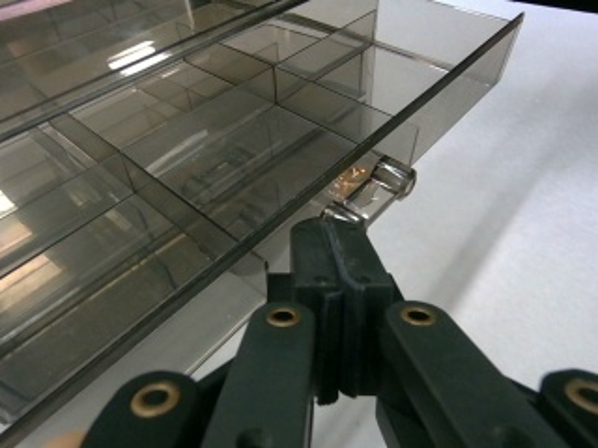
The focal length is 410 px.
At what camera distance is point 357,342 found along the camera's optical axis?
0.072 m

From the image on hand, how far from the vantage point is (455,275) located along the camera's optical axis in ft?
0.645

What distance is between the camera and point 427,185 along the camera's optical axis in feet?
0.794

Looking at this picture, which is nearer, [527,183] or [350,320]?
[350,320]

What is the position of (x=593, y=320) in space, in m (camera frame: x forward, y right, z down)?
(0.177, 0.127, 0.042)

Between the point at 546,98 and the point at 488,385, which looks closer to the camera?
the point at 488,385

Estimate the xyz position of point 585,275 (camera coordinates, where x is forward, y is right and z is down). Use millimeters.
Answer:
(193, 135, 24)

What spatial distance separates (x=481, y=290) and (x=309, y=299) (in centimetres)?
14.5

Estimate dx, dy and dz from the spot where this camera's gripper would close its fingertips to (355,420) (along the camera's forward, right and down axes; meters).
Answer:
(0.039, 0.014, 0.067)

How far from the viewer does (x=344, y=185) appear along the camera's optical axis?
120 millimetres

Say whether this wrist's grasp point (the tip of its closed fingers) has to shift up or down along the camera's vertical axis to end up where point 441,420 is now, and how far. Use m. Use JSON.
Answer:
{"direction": "down", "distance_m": 0.017}

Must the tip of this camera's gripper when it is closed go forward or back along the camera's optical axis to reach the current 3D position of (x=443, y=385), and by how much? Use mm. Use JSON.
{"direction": "back", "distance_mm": 60}

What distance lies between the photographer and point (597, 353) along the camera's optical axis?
167 millimetres

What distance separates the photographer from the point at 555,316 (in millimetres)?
179

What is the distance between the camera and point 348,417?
0.506ft

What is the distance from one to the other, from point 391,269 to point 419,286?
0.015 metres

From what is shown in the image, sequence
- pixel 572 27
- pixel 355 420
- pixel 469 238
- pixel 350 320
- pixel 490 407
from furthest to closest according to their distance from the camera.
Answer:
pixel 572 27, pixel 469 238, pixel 355 420, pixel 350 320, pixel 490 407

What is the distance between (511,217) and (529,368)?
0.284 feet

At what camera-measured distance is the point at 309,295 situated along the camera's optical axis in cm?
7.3

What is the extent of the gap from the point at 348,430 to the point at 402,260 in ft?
0.283

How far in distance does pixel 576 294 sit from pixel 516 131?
0.128 meters

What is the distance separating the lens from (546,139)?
265mm

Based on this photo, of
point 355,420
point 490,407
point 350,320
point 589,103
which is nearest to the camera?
point 490,407

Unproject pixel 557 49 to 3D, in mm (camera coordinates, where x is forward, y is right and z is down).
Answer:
(343, 218, -147)

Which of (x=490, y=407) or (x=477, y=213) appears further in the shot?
(x=477, y=213)

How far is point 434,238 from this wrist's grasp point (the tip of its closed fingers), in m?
0.119
